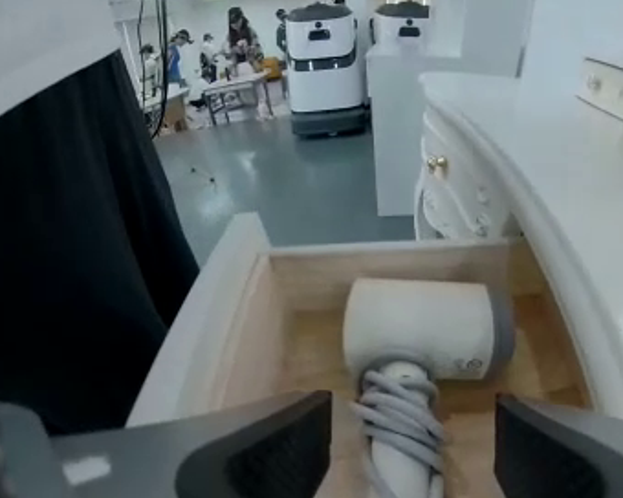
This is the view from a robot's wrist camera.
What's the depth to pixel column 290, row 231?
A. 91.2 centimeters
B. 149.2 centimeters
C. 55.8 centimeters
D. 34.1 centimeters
B.

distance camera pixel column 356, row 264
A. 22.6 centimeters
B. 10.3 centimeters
A.

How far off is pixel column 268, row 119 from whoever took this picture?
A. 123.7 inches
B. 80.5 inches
A.

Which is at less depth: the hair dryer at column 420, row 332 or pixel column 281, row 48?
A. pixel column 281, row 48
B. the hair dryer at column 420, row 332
B.

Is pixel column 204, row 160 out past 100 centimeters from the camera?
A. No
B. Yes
B.

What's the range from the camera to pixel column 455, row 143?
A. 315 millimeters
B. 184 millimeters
A.

